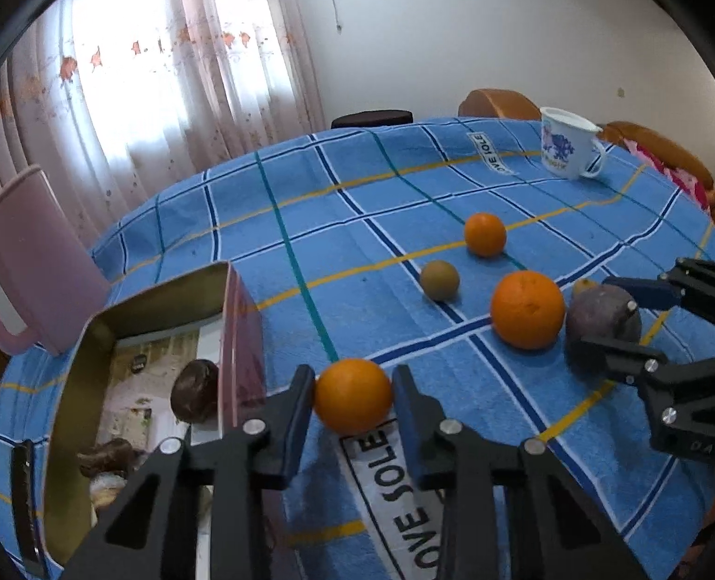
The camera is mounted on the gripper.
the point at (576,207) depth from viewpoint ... 251 millimetres
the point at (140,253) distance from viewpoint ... 300 millimetres
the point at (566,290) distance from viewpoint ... 169 millimetres
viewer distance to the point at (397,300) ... 186 millimetres
